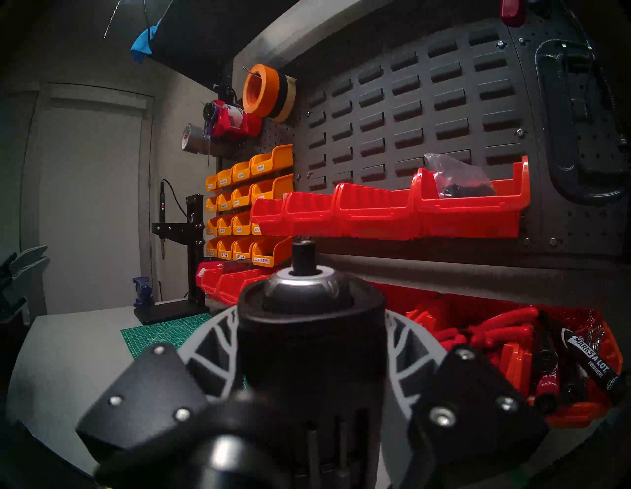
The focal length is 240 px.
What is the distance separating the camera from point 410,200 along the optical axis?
0.24 metres

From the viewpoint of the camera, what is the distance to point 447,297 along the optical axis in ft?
1.05

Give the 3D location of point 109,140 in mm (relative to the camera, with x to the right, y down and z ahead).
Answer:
(-1732, -880, 1759)

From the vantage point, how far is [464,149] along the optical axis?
1.108 feet

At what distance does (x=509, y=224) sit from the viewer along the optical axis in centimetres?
19.4

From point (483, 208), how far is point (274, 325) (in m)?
0.21

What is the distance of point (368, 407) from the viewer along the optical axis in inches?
3.53

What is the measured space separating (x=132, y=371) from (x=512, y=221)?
272 millimetres

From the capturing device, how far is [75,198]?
1.61 meters

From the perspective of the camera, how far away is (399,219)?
0.835 feet

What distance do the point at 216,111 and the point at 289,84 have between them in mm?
275

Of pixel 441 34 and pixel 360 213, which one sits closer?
pixel 360 213

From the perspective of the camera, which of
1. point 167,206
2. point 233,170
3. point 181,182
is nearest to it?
point 233,170

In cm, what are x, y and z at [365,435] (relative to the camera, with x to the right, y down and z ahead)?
(2.3, 8.2, 9.1)

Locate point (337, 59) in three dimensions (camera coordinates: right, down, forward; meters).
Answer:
(0.059, -0.413, 0.495)

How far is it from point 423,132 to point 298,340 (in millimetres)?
417

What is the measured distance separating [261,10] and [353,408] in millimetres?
901

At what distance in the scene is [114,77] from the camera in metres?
1.67

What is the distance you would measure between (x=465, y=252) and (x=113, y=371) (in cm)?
64.1

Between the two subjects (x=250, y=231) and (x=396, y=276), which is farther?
(x=250, y=231)

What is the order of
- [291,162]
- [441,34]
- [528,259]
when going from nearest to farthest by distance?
[528,259], [441,34], [291,162]

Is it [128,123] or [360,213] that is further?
[128,123]

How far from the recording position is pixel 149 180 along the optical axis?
2013mm
